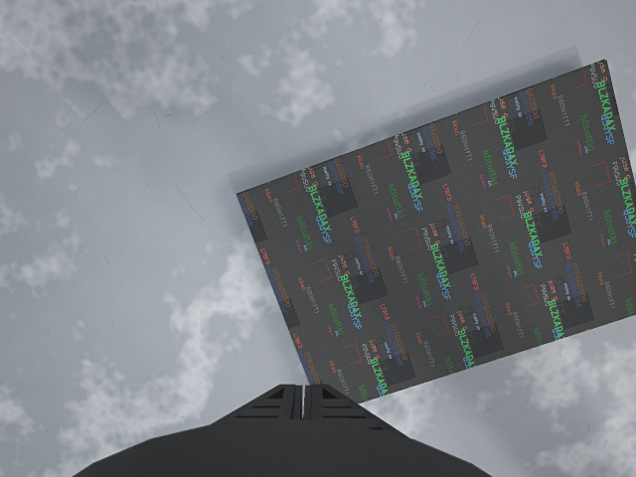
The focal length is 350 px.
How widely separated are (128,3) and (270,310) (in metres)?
0.22

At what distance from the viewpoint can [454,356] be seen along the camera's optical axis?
0.765 feet

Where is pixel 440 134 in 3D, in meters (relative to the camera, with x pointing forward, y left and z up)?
(0.213, -0.074, 0.062)

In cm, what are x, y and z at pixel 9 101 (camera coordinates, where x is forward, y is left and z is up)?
(23.1, 20.1, 8.9)

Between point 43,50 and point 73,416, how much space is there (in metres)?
0.26

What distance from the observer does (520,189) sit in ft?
0.71

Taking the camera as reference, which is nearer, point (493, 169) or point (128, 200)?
point (493, 169)

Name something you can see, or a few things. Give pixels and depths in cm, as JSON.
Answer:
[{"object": "book", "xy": [455, 238], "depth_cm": 22.2}]

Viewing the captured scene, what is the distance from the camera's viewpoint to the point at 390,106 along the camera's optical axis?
9.00 inches

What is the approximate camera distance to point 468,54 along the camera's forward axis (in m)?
0.22

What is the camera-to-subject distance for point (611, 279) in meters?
0.23

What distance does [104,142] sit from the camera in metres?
0.23

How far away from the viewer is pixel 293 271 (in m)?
0.23

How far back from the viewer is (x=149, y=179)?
0.777 feet

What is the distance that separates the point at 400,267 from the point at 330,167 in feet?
0.25

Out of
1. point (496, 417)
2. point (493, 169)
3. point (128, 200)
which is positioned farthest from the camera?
point (496, 417)

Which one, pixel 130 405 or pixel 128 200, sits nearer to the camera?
pixel 128 200

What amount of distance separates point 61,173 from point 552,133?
1.027 feet
